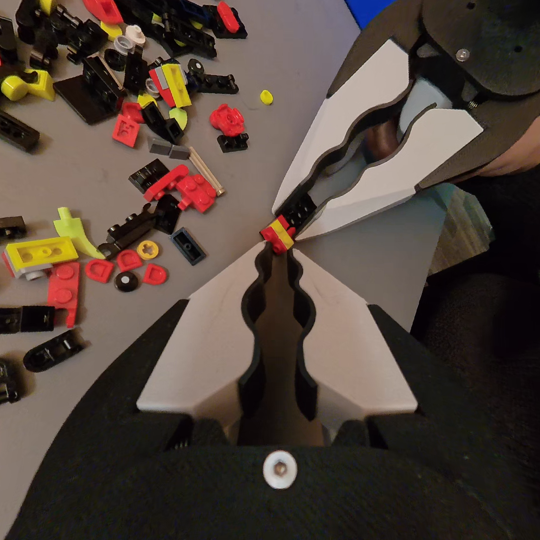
Query: What's the depth to pixel (x=174, y=130) in centimetres? Answer in JSON.
Result: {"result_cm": 13.4}
Query: When you look at this picture and think about how far things are from the camera, which would you say is nearer, pixel (x=224, y=368) or pixel (x=140, y=80)? Answer in JSON.
Result: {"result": "pixel (x=224, y=368)"}
Query: Is pixel (x=437, y=227) or is pixel (x=375, y=166) the farther one from the camera? Answer in JSON.
Result: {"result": "pixel (x=437, y=227)"}
Query: If I'm looking through this camera, how far away is pixel (x=513, y=82) in centimetres? Answer in JSON.
Result: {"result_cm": 12.4}
Query: I'd like the distance from the camera to pixel (x=238, y=358). Give it in centimetres. Answer in JSON.
Result: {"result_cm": 7.5}
Query: Please estimate how far pixel (x=238, y=358) lies from pixel (x=174, y=130). Give it in centimetres. Answer in JSON.
Result: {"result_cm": 11.0}
